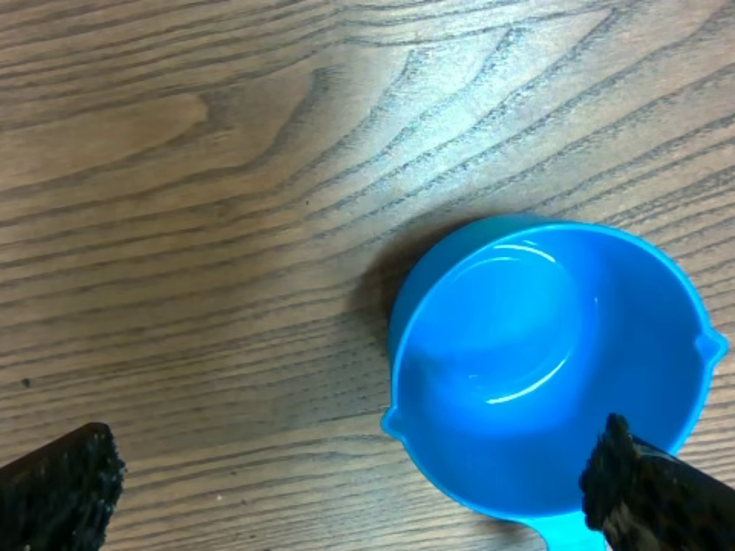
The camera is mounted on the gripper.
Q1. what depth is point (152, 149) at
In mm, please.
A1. 161

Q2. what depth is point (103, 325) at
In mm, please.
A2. 175

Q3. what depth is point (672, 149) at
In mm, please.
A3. 168

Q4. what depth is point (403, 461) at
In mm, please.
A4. 195

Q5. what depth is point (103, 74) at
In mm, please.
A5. 155

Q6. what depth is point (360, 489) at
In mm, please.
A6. 197

